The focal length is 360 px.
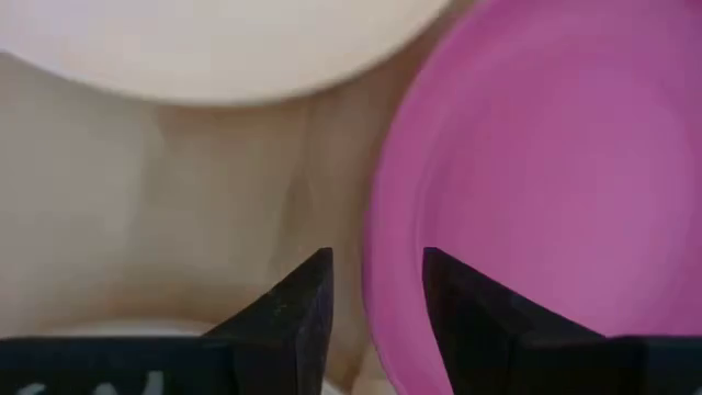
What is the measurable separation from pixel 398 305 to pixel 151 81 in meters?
0.104

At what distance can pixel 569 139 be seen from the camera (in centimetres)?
12.9

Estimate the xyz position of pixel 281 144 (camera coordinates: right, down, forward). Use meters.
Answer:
(-0.021, -0.018, 0.113)

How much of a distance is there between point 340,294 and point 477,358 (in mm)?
63

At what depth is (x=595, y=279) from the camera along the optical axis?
0.142m

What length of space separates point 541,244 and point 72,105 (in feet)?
0.521

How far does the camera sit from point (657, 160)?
0.138 metres

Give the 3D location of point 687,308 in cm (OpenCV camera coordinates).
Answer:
(14.3, 4.6, 14.9)

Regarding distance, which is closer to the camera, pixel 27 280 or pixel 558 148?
pixel 27 280

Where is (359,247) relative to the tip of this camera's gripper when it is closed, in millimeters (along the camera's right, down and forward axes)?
(-7, -2, 16)

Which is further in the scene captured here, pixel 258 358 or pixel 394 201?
pixel 394 201

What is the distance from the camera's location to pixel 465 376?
0.077 meters

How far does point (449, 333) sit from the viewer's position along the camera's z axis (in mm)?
85

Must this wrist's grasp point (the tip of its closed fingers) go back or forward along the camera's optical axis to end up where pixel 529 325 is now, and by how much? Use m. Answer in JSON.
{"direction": "back", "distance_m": 0.047}

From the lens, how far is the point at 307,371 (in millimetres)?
69

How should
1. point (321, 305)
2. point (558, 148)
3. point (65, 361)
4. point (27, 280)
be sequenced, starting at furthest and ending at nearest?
point (558, 148) > point (27, 280) > point (321, 305) > point (65, 361)

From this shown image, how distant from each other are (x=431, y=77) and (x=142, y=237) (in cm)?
10.4

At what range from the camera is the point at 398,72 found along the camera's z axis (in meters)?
0.119

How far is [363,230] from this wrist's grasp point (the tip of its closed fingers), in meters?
0.018

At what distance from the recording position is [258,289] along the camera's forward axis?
4.71 inches

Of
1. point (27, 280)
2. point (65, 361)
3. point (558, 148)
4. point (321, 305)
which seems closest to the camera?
point (65, 361)

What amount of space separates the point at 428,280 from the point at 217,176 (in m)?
0.071

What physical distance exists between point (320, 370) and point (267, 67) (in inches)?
3.42

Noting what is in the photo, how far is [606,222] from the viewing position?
13.8cm

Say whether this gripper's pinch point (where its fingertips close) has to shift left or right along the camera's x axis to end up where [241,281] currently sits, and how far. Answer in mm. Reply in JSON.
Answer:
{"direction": "left", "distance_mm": 46}

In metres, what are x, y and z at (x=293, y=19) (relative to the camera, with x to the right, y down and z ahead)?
(-0.017, -0.055, 0.108)
